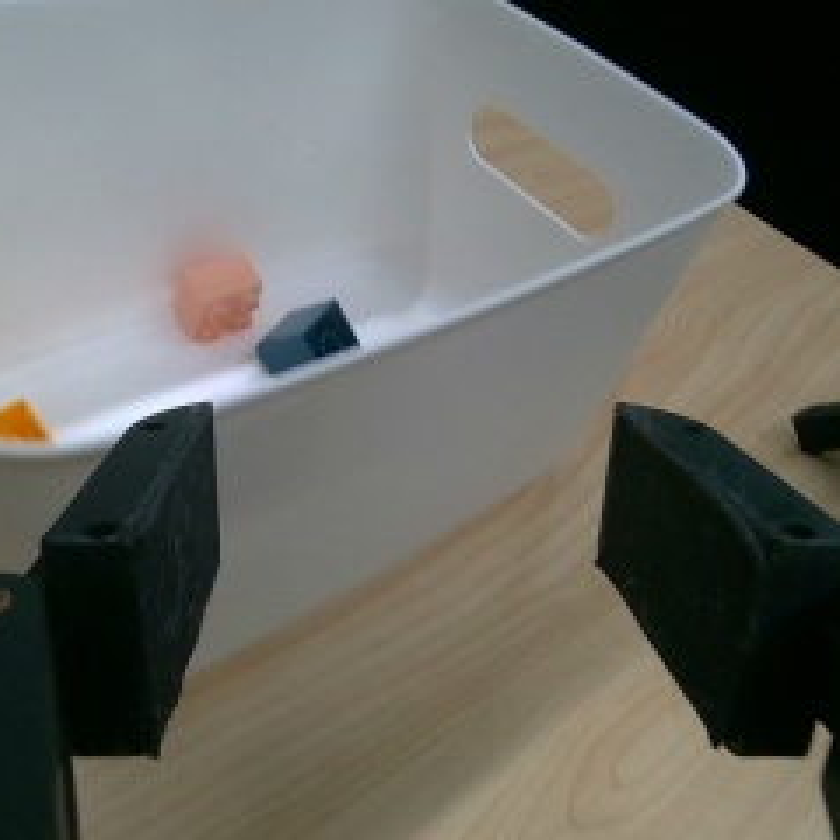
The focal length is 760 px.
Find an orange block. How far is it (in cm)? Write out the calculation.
Location: (218, 292)
Edge pixels: (176, 299), (257, 299)
Span in the image = 257 - 176 = 81 px
Real span ≈ 3.6 cm
Distance = focal length · real span / span in the image = 760 · 3.6 / 81 = 33.8 cm
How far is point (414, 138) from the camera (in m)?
0.355
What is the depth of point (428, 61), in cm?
33.0
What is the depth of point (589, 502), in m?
0.332
